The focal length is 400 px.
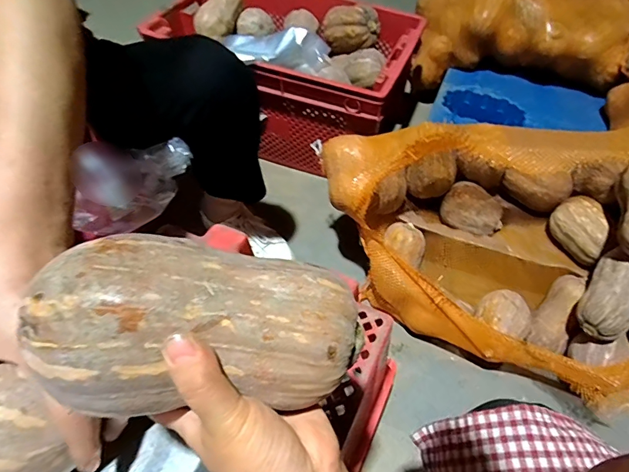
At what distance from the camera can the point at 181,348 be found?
19.9 centimetres

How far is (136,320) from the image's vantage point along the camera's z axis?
202 mm

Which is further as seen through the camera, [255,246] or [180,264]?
[255,246]

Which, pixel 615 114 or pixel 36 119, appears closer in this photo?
pixel 36 119

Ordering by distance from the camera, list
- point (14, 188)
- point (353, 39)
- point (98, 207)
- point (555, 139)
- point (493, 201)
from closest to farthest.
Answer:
1. point (14, 188)
2. point (98, 207)
3. point (555, 139)
4. point (493, 201)
5. point (353, 39)

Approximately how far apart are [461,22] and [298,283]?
1.22 meters

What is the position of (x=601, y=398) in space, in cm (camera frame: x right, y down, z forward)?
(49.5, 28.1, 62.6)

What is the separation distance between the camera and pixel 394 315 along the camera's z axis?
84.4cm

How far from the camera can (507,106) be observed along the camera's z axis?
1152 mm

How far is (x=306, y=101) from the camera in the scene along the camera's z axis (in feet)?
3.15

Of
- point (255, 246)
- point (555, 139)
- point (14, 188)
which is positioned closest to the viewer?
point (14, 188)

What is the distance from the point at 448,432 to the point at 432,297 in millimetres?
432

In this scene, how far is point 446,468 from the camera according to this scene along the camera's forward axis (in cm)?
31.7

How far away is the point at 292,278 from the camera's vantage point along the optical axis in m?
0.23

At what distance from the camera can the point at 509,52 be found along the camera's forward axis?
45.91 inches

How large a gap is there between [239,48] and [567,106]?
0.93 meters

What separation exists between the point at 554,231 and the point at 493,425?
62.2 cm

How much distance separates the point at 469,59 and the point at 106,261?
1279 mm

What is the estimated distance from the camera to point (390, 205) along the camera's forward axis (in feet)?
2.67

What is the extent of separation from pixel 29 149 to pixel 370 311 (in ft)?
1.25

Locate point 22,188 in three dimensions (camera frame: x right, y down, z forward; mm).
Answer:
(-199, -32, 315)

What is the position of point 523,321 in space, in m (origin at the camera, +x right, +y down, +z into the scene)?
(0.417, 0.171, 0.745)

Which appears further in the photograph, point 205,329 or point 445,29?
point 445,29
